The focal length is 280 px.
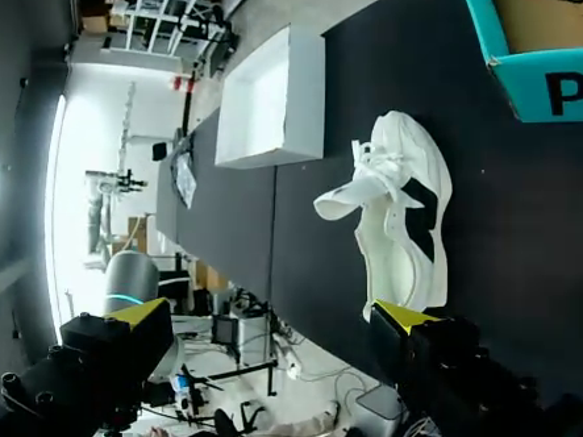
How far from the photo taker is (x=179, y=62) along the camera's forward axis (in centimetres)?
414.6

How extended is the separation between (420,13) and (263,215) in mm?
616

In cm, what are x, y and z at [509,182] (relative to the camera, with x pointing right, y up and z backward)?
(27.0, 4.0, -26.3)

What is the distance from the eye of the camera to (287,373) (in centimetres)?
195.6

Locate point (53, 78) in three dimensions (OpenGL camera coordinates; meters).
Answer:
(-3.971, 2.335, -2.929)

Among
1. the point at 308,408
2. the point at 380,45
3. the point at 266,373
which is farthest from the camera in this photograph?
the point at 266,373

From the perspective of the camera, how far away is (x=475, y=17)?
149 millimetres

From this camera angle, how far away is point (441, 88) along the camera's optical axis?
0.334 m

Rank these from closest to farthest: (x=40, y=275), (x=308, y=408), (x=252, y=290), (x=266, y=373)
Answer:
1. (x=252, y=290)
2. (x=308, y=408)
3. (x=266, y=373)
4. (x=40, y=275)

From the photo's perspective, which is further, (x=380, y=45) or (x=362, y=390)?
(x=362, y=390)

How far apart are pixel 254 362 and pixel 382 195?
207.5 cm

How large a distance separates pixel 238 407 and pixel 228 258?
2.748 meters

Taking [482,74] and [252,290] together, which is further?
[252,290]

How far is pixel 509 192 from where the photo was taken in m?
0.263

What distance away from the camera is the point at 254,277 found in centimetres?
80.4

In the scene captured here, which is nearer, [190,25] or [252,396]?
[252,396]

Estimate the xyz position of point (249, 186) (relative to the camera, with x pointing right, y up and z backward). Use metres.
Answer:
(-0.128, 0.098, -0.839)

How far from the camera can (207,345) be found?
85.10 inches

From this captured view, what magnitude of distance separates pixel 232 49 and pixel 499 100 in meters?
3.527

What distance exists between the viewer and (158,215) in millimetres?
2467

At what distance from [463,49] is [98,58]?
5.272 m

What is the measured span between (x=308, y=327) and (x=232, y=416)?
3291 millimetres

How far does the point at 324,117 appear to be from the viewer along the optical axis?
0.550m
